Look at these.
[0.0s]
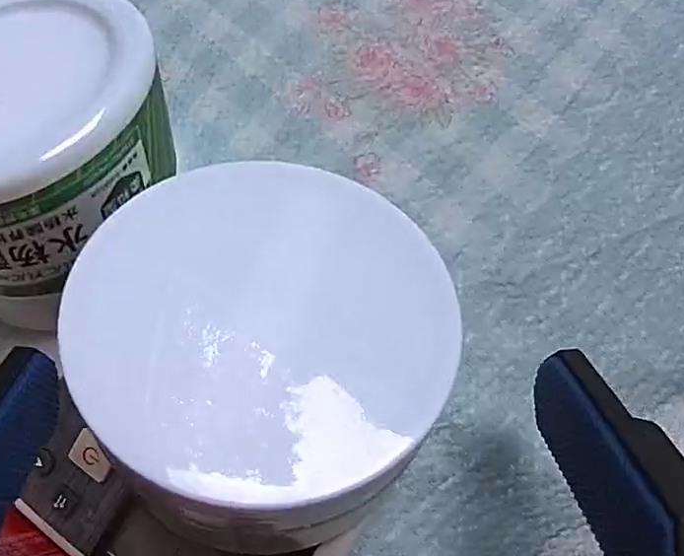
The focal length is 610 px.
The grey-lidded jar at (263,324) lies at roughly 9 cm from the camera.
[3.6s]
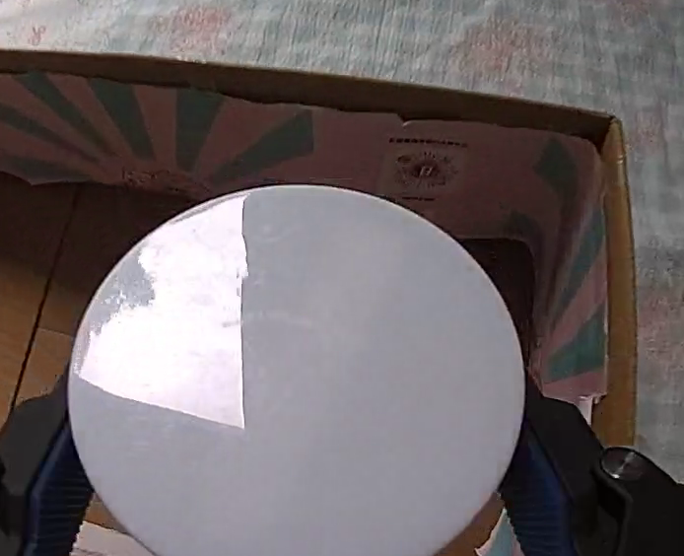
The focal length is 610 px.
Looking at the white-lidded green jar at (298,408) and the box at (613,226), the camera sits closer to the white-lidded green jar.
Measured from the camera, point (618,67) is 30 cm away.
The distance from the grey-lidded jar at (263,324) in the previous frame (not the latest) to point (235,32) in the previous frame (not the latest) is 11 cm.
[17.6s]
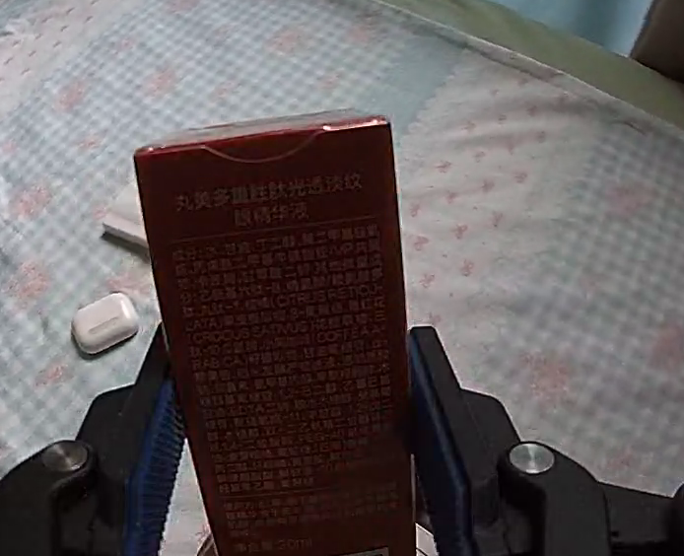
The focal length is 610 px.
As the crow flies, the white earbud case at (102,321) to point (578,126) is 51 cm.
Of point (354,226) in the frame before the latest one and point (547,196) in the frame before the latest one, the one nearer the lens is point (354,226) in the frame before the latest one.
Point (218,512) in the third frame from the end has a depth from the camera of 8 cm.
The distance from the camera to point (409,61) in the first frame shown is 15 cm.
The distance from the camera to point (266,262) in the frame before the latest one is 9 cm.
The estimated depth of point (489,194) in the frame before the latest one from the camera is 22 cm.
